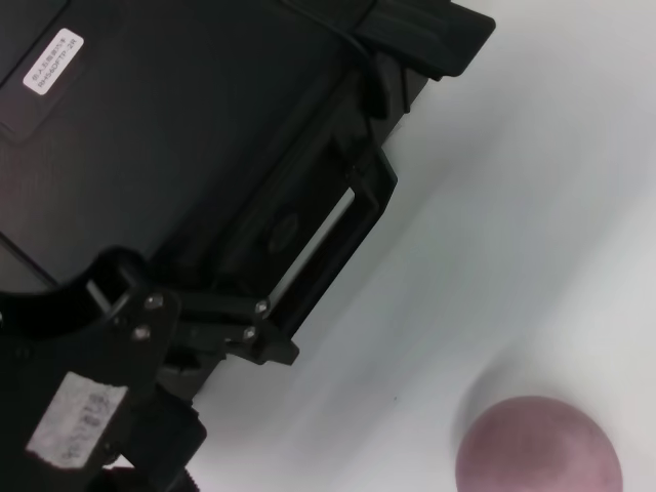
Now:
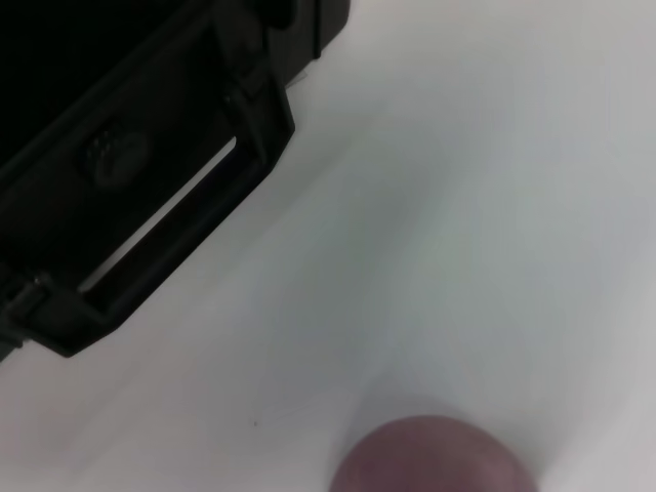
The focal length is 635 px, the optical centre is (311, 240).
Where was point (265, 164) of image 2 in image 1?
[379, 208]
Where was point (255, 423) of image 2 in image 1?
[397, 399]
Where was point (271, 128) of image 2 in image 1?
[379, 183]
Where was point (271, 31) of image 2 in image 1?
[372, 120]
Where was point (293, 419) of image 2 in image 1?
[425, 394]
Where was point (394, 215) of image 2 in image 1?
[484, 230]
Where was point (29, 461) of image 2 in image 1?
[243, 437]
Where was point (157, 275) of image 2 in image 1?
[312, 300]
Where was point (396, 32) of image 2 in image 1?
[468, 81]
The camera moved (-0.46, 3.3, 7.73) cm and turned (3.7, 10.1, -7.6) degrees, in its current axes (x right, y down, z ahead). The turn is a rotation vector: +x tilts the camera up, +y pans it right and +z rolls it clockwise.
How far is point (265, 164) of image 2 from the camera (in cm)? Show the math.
In image 1: (379, 208)
Lens distortion: small
With the camera's turn undone = (379, 208) rotated by (-3.7, -10.1, 7.6) degrees = (268, 251)
Disparity in y = 251 - 164 = 87 px
Pixels from centre = 251 - 240 = 11 px
Depth = (focal length · move down - pixels from centre · move ahead) / disparity = (635 · 3.3 - 11 · 7.73) / 87 = (2095.5 - 85.03) / 87 = 2010.47 / 87 = 23.1 cm
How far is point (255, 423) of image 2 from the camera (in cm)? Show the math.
In image 1: (397, 399)
Lens distortion: small
With the camera's turn undone = (397, 399) rotated by (-3.7, -10.1, 7.6) degrees = (261, 445)
Disparity in y = 445 - 423 = 22 px
Pixels from centre = 445 - 240 = 205 px
Depth = (focal length · move down - pixels from centre · move ahead) / disparity = (635 · 3.3 - 205 · 7.73) / 22 = (2095.5 - 1584.65) / 22 = 510.85 / 22 = 23.2 cm
